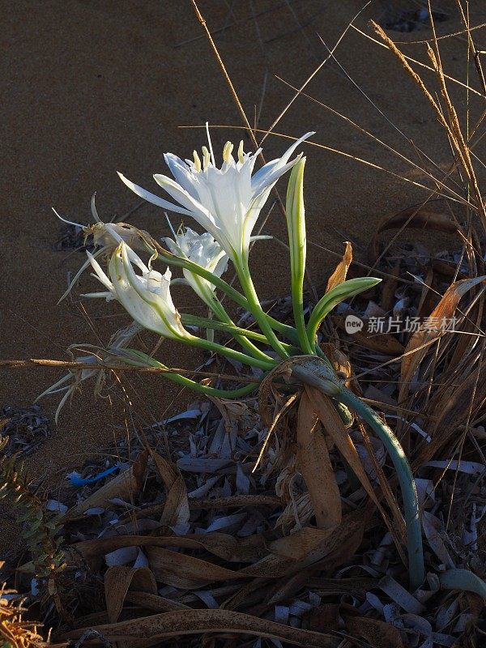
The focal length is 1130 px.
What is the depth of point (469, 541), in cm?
67.7
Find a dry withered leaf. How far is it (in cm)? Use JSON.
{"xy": [191, 541], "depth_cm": 67.8}
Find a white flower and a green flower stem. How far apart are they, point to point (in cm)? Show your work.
White flower: pixel (220, 193), depth ≈ 56.8 cm
Green flower stem: pixel (390, 441), depth ≈ 60.0 cm
Difference across the image ≈ 15.6 cm
Depth difference = 60.0 − 56.8 = 3.2 cm
Distance = √(difference across the image² + depth difference²) = √(15.6² + 3.2²) = 15.9 cm
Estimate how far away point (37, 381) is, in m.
0.85
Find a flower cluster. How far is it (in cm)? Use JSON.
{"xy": [208, 261], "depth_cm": 61.4}
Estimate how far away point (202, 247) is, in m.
0.62
